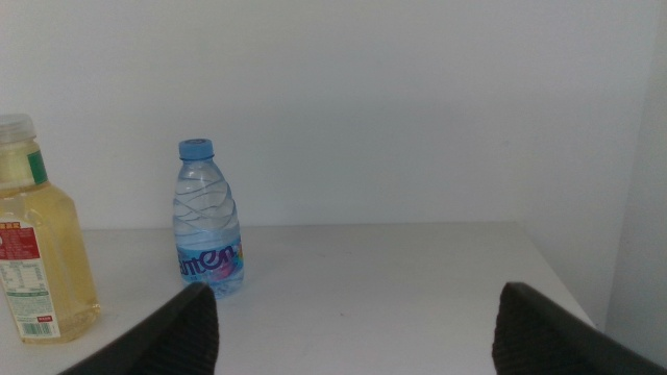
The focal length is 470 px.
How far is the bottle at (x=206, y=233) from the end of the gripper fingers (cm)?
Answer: about 37.3 centimeters
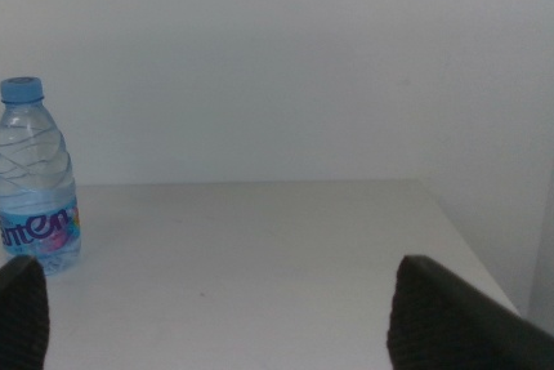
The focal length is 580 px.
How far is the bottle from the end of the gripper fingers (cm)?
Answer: about 37.4 centimeters
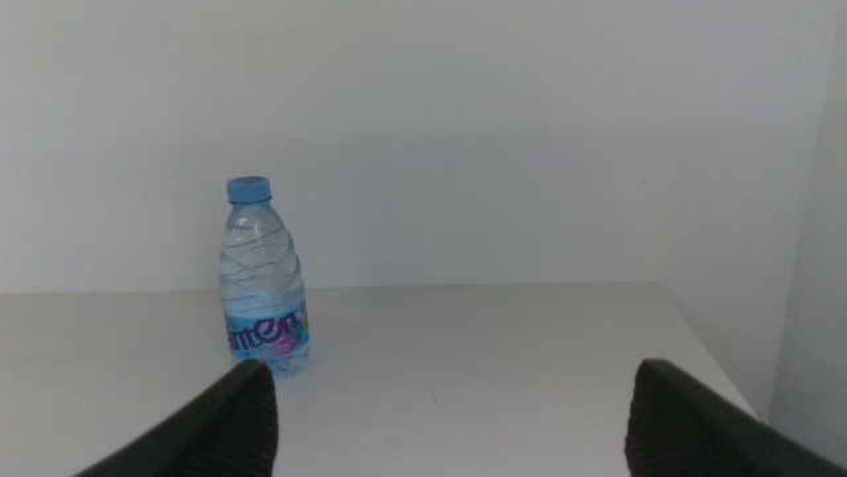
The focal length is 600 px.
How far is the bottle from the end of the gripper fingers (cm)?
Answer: about 37.4 centimeters
